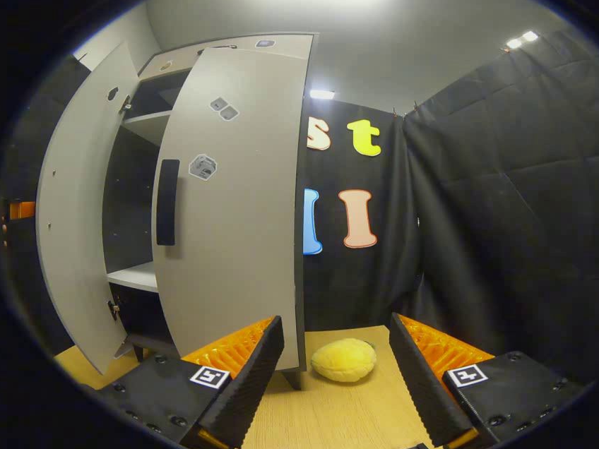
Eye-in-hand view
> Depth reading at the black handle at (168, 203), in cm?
34.5
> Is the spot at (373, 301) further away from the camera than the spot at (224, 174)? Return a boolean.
true
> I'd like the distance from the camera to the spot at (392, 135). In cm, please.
117.0
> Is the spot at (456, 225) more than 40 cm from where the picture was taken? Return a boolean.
true
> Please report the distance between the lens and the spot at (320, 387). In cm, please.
44.5
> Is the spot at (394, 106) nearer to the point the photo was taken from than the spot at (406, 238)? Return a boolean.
false
